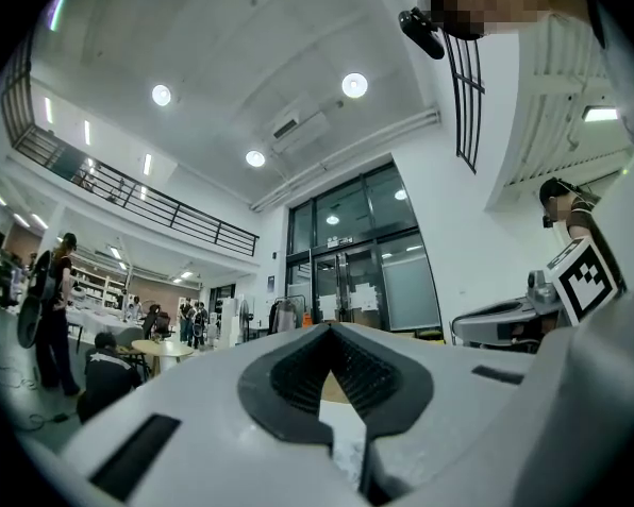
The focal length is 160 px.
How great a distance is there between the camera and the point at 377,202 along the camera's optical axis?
3.61 m

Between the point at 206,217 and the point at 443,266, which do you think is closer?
the point at 443,266

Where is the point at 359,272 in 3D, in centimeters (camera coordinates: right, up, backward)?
(90.1, -41.8, -338.0)

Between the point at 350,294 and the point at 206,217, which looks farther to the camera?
the point at 206,217

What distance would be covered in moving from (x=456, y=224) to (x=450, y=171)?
119.8 cm

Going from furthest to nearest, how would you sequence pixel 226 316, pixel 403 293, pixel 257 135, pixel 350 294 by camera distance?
pixel 226 316 > pixel 257 135 > pixel 350 294 > pixel 403 293

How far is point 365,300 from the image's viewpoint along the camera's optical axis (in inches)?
122.51

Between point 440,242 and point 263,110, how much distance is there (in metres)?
5.24

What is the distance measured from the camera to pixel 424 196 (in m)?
2.64

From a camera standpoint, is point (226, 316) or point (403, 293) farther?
point (226, 316)

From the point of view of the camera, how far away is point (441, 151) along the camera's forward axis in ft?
8.40

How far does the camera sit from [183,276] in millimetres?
5083

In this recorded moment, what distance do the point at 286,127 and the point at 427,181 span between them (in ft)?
10.66

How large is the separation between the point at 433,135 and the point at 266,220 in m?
5.55

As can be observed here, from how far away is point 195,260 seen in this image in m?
3.96

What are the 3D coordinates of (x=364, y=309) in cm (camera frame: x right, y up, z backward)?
(93.8, -114.1, -306.5)

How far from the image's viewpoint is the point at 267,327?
4.02 metres

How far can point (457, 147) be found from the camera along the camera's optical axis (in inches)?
84.53

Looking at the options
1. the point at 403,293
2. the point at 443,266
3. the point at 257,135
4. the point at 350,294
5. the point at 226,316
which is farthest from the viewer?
the point at 226,316

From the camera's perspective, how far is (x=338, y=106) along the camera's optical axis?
3.24 m

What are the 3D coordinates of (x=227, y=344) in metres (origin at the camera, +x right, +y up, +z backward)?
(-2.748, -2.804, -4.254)

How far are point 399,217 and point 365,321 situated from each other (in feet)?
7.53

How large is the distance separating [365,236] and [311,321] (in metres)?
2.21
